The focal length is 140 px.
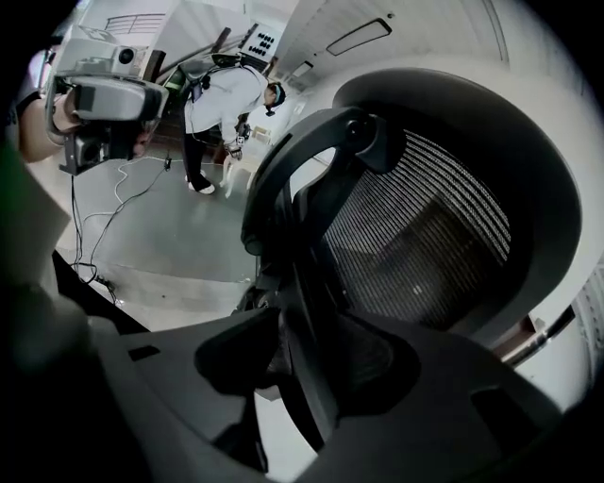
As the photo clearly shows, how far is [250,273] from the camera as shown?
956 millimetres

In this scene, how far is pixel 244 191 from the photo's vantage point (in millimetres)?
1600

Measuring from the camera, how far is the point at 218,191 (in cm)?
139.5
